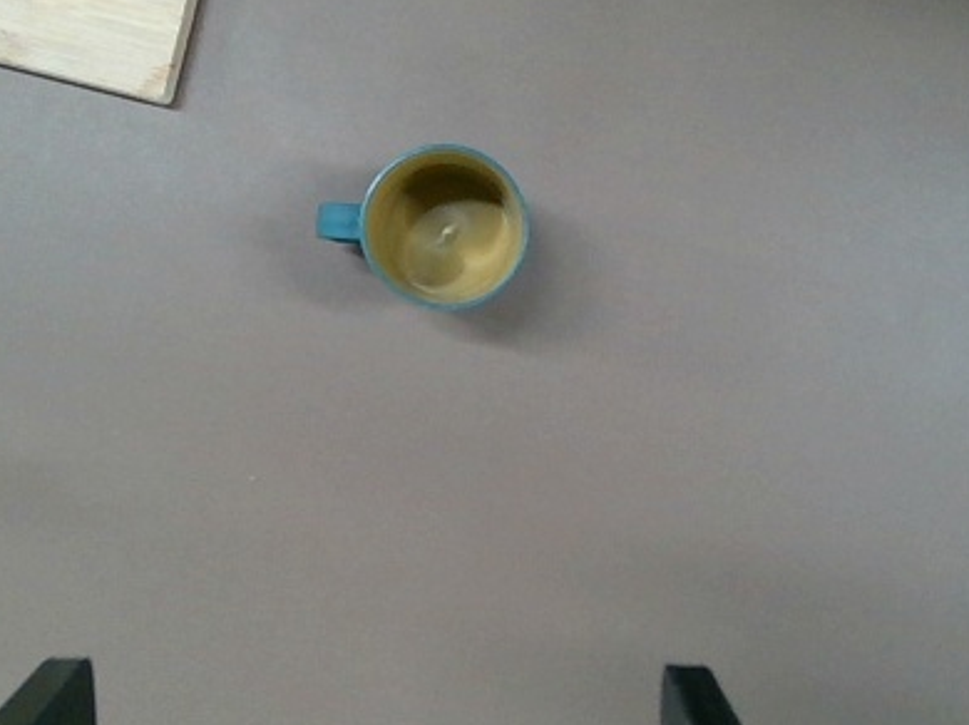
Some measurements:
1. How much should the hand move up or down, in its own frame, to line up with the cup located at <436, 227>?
up 7.7 cm
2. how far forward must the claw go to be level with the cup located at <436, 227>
41.6 cm
